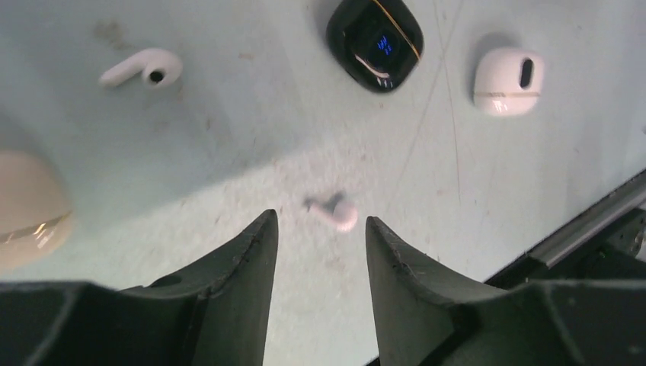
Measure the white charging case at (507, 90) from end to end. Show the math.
True size ≈ 4.2 cm
Opposite edges: (503, 115), (514, 48)
Size in pixels = √((514 − 503)² + (115 − 48)²) = 68 px
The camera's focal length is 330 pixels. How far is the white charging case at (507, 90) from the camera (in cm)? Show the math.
Distance from the camera = focal length × true size ÷ size in pixels = 330 × 4.2 ÷ 68 = 20.4 cm
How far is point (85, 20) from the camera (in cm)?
12.9
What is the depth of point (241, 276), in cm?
9.1
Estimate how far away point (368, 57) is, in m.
0.17
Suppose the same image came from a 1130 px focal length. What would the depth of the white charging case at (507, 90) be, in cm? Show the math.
Distance from the camera = focal length × true size ÷ size in pixels = 1130 × 4.2 ÷ 68 = 69.8 cm
